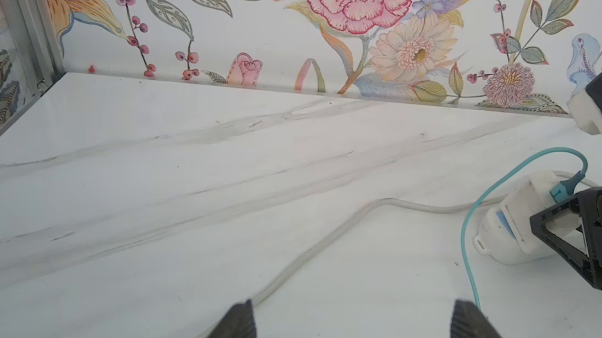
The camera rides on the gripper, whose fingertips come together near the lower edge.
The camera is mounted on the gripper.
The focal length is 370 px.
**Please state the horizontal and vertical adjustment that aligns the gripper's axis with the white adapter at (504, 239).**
right: 144mm; down: 173mm

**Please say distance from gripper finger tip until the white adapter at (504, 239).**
roughly 305mm

